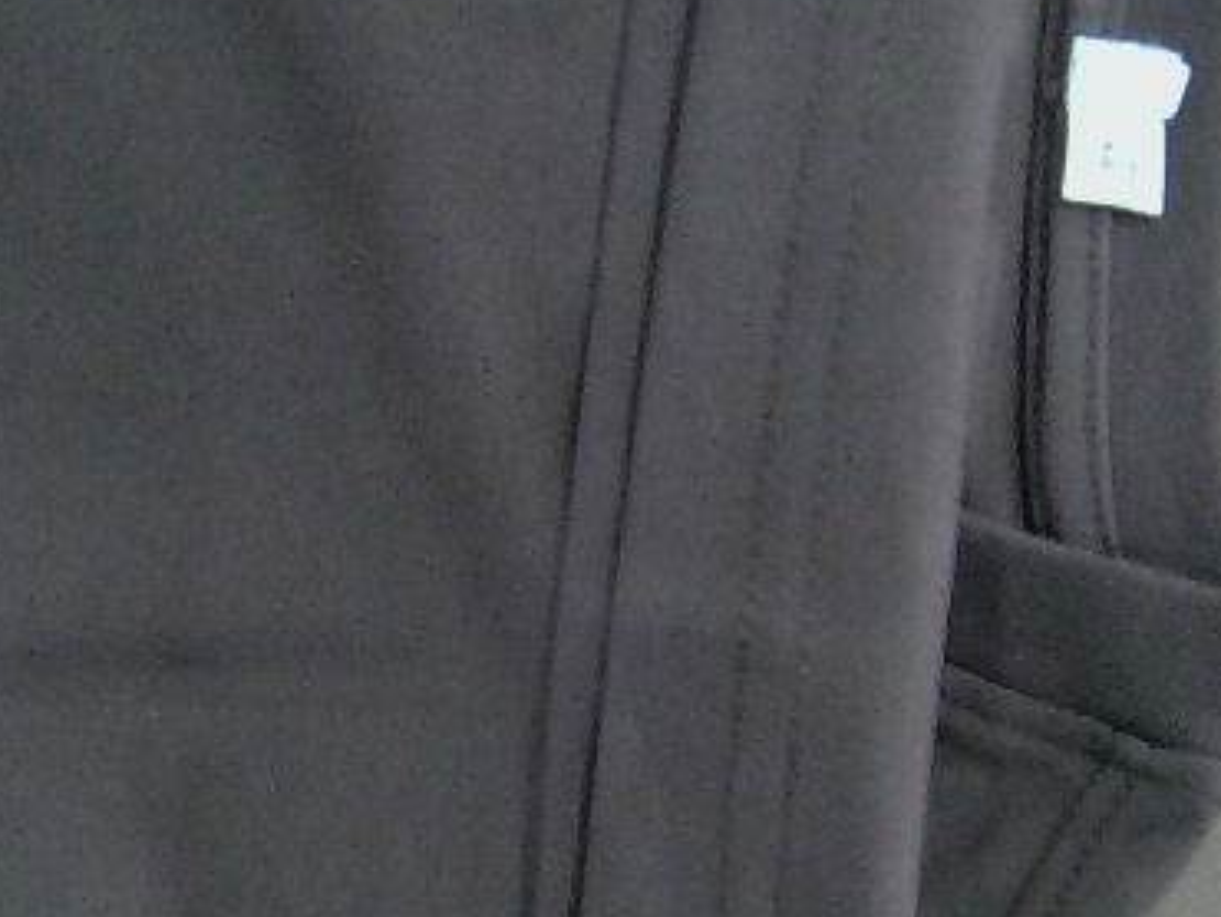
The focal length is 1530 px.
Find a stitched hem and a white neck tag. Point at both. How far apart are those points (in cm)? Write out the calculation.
Stitched hem: pixel (625, 667), depth ≈ 16.9 cm
White neck tag: pixel (1120, 126), depth ≈ 17.3 cm
Offset in the image plane ≈ 8.3 cm
Depth offset = 17.3 − 16.9 = 0.4 cm
Total distance = √(offset in the image plane² + depth offset²) = √(8.3² + 0.4²) = 8.3 cm
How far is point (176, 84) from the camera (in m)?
0.175
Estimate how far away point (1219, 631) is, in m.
0.167
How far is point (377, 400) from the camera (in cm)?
17.2
